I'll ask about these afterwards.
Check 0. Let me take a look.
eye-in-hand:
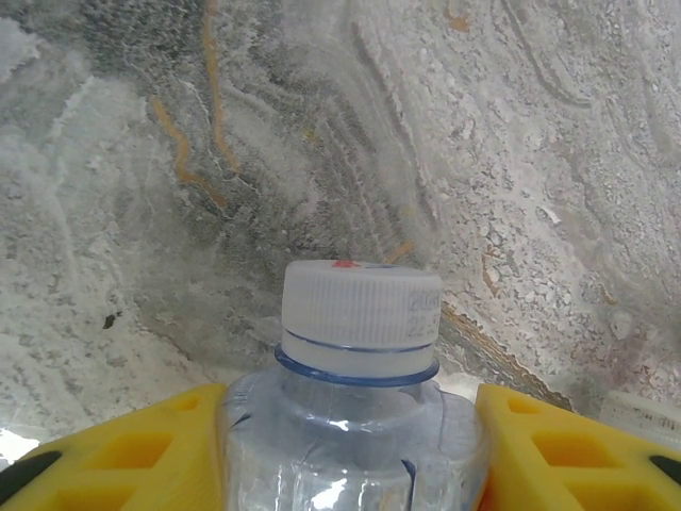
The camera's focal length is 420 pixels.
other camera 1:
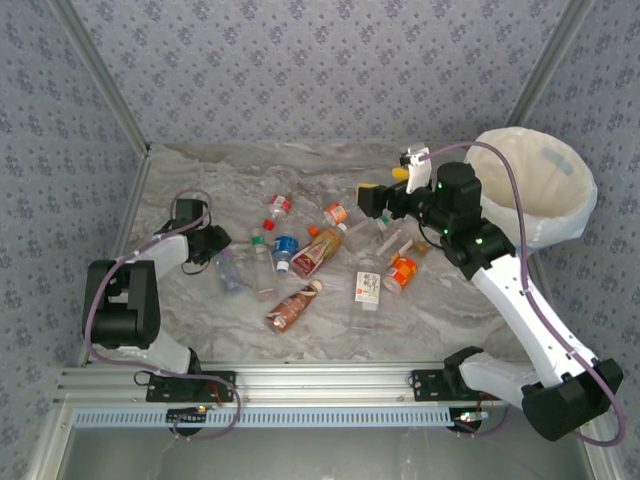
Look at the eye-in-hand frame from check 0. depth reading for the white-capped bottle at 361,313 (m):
0.07
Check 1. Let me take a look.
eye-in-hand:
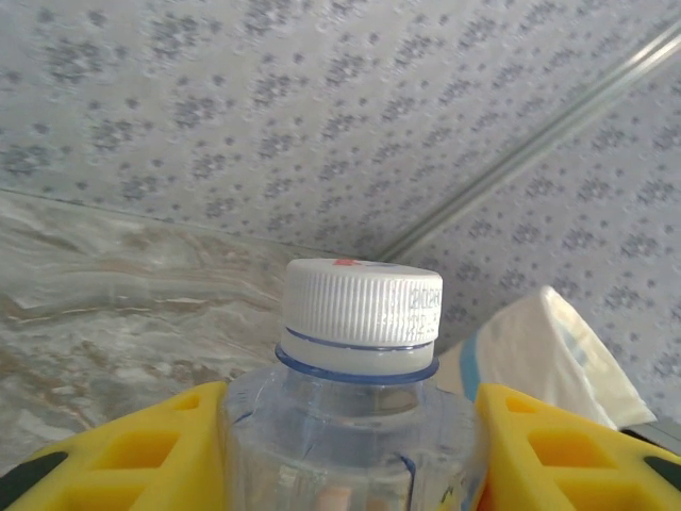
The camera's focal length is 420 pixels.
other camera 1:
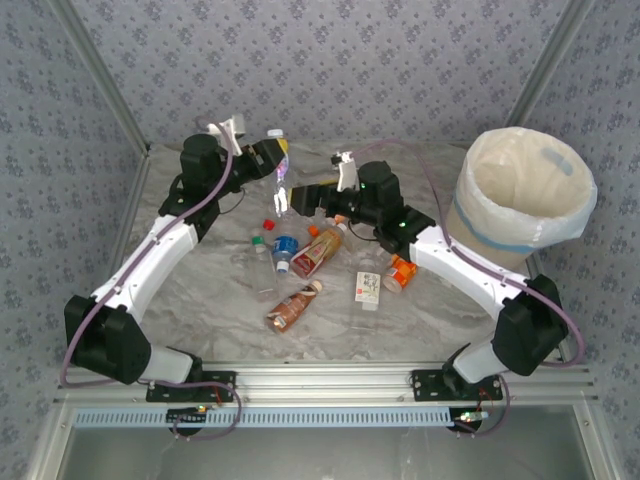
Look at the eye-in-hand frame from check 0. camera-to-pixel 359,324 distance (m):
0.07
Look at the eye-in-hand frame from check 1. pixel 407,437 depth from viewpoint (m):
0.07
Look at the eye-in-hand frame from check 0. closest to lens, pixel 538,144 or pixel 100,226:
pixel 100,226
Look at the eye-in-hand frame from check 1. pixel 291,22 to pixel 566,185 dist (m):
0.56
